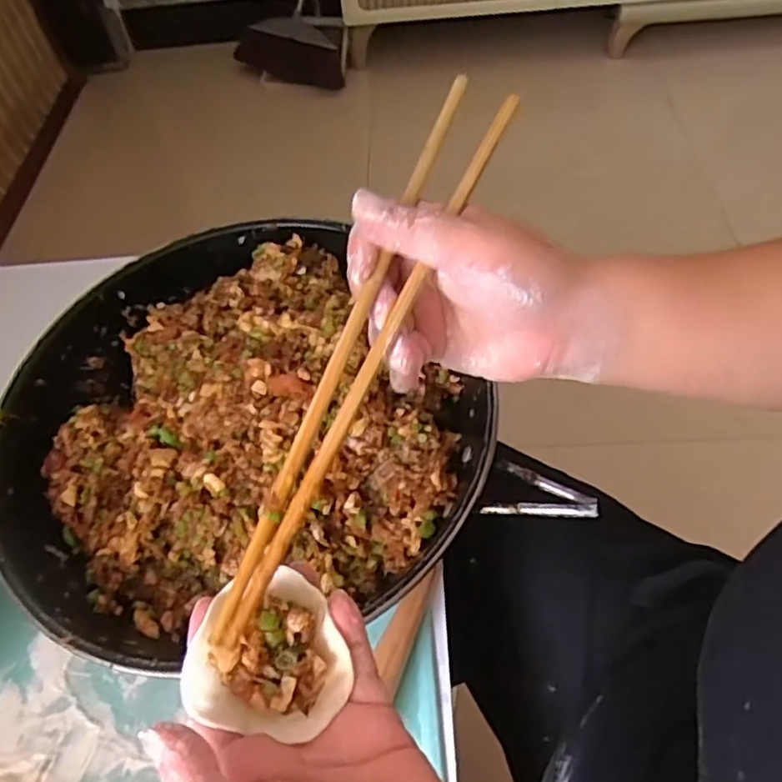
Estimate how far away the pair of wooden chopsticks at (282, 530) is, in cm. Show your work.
Endpoints: (511, 95), (220, 669)
Real span ≈ 26.8 cm
Apparent span = √((511 - 220)² + (669 - 95)²) = 644 px
Focal length ≈ 630 px
Depth = focal length · real span / apparent span = 630 · 26.8 / 644 = 26.2 cm
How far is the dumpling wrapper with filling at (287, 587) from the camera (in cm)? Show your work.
Endpoints: (282, 565), (282, 743)
Real span ≈ 6.8 cm
Apparent span = 743 - 565 = 178 px
Depth = focal length · real span / apparent span = 630 · 6.8 / 178 = 24.1 cm
